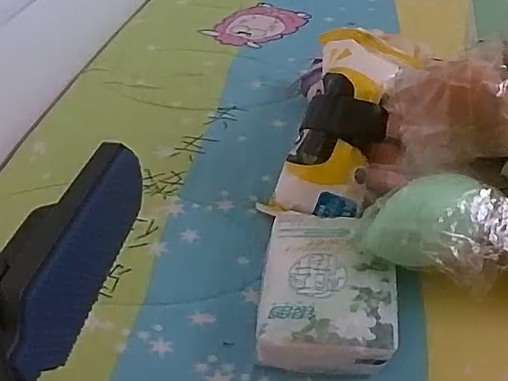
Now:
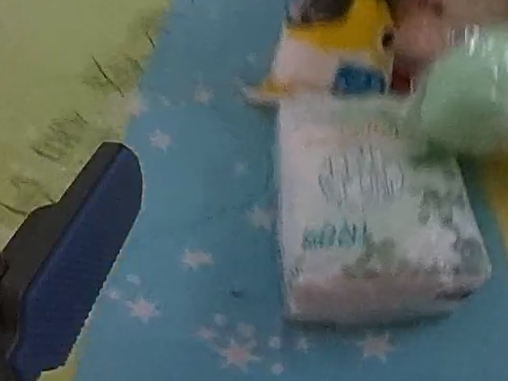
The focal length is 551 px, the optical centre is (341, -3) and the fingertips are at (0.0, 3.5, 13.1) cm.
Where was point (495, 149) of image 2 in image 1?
[416, 264]
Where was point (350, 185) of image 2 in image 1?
[309, 279]
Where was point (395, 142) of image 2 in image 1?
[348, 253]
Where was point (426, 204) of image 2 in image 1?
[359, 298]
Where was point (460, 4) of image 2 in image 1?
[415, 153]
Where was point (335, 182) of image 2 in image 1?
[299, 276]
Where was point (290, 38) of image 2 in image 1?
[288, 171]
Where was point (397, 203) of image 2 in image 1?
[338, 295]
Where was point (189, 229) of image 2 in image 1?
[201, 300]
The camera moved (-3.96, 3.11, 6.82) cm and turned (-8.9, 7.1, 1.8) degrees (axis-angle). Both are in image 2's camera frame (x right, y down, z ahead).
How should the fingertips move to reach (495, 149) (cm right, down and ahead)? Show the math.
Match in image 1: (416, 264)
Lens distortion: large, but it has little effect on this depth
With the camera's turn undone = (416, 264) rotated by (8.9, -7.1, -1.8) degrees = (351, 162)
Parallax in x = 351 - 495 = -144 px
Pixels from centre = 351 - 341 = 10 px
Depth = (focal length × move right - pixels from centre × move ahead) / parallax = (551 × (-3.96) - 10 × 6.82) / (-144) = (-2181.96 - 68.2) / (-144) = -2250.16 / (-144) = 15.6 cm
Right of the camera ≈ 4.6 cm
Down from the camera ≈ 4.5 cm
From the fingertips = (right, down, depth) - fingertips = (4.6, 4.5, 15.6) - (0.0, 3.5, 13.1) = (4.6, 1.0, 2.5) cm
Between the fingers? no
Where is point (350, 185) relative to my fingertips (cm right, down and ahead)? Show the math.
Match in image 1: (309, 279)
Lens distortion: large, but it has little effect on this depth
With the camera's turn undone = (309, 279) rotated by (8.9, -7.1, -1.8) degrees = (251, 183)
Parallax in x = 251 - 350 = -99 px
Pixels from centre = 251 - 341 = -90 px
Depth = (focal length × move right - pixels from centre × move ahead) / parallax = (551 × (-3.96) - (-90) × 6.82) / (-99) = (-2181.96 - (-613.8)) / (-99) = -1568.16 / (-99) = 15.8 cm
Right of the camera ≈ 0.3 cm
Down from the camera ≈ 5.6 cm
From the fingertips = (right, down, depth) - fingertips = (0.3, 5.6, 15.8) - (0.0, 3.5, 13.1) = (0.3, 2.1, 2.7) cm
Between the fingers? no
